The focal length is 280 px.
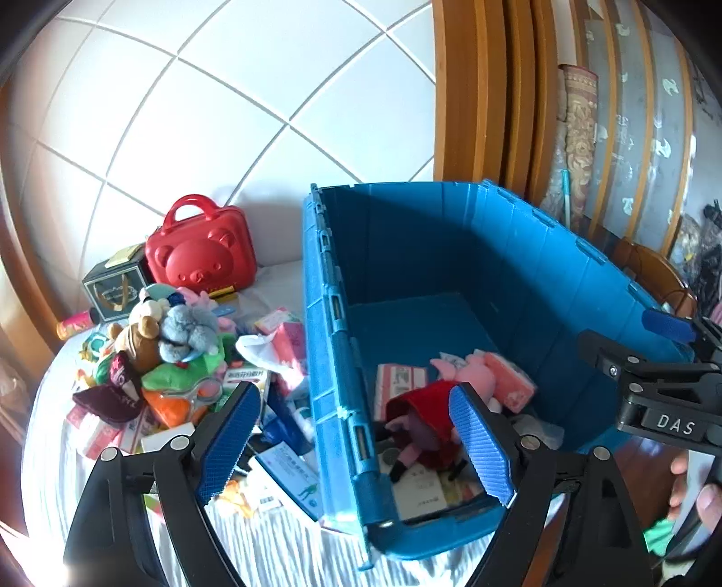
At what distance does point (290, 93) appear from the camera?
58.1 cm

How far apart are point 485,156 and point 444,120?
0.556 feet

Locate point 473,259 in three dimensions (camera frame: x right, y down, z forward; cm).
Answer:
(28.7, -11.9, 63.2)

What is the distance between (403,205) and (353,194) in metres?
0.111

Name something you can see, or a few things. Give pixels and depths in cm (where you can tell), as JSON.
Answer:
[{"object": "white cloth", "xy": [280, 547]}, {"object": "dark gift box", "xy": [115, 289]}, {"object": "red bear-faced case", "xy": [201, 253], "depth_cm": 61.9}]

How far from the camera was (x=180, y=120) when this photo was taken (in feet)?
1.711

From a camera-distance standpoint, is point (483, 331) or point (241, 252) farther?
point (241, 252)

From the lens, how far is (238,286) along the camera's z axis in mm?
725

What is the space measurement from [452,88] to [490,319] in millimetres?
650

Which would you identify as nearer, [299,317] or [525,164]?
[299,317]

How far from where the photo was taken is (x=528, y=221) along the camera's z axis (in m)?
0.424

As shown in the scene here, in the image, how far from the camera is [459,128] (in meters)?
0.659

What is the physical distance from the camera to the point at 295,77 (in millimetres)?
553

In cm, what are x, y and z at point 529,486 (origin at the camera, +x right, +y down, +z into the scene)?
(4.4, 4.5, 5.0)

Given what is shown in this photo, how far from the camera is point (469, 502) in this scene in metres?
0.300

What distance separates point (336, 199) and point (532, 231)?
38.8cm

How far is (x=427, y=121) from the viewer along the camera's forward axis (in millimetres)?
722

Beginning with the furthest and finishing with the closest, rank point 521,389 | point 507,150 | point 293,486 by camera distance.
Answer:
point 507,150 > point 521,389 > point 293,486
